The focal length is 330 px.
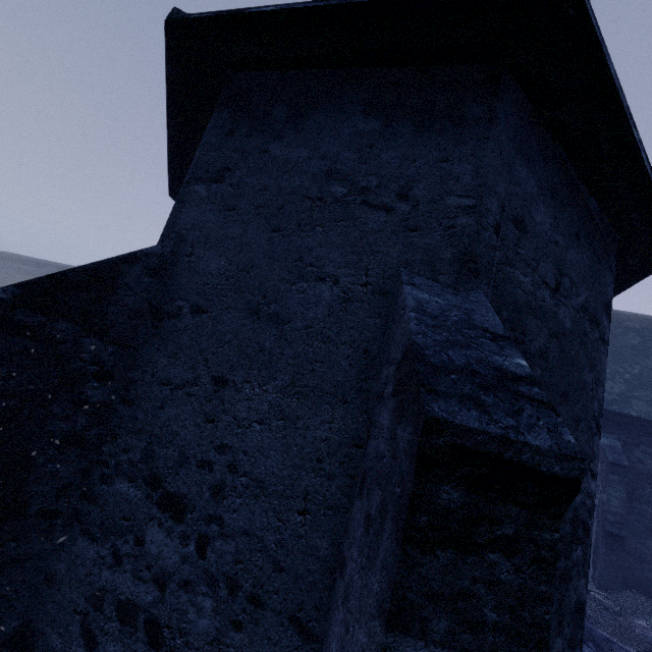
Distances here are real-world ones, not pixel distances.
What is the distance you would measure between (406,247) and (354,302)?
0.64 metres

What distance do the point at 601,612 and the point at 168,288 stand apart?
1469 cm

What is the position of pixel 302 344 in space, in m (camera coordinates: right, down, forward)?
(-0.20, 0.16, 2.69)

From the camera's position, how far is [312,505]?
233 cm

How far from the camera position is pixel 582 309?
387cm

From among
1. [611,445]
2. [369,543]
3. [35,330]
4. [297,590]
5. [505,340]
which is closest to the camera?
[369,543]

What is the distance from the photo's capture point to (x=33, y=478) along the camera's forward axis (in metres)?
2.53

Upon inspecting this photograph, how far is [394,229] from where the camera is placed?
279 centimetres

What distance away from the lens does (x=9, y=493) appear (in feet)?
8.02

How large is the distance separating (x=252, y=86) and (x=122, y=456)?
406cm

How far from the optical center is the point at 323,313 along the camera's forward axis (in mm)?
2725

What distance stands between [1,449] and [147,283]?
1.63m

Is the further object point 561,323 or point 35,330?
point 561,323

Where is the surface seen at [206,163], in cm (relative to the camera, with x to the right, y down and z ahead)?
(-130, -176, 353)

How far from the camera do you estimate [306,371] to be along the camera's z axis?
8.59ft

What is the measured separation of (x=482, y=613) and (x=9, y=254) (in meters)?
42.6

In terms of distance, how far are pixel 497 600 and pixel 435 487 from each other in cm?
46

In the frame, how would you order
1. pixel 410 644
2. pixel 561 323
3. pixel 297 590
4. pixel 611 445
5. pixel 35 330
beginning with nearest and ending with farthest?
pixel 410 644 → pixel 297 590 → pixel 35 330 → pixel 561 323 → pixel 611 445

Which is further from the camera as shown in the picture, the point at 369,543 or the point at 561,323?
the point at 561,323

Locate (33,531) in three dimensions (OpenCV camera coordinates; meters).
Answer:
(-2.30, 1.61, 2.56)

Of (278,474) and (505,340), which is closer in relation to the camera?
(505,340)

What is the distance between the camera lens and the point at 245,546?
2.36m

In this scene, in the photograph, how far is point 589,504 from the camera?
381cm
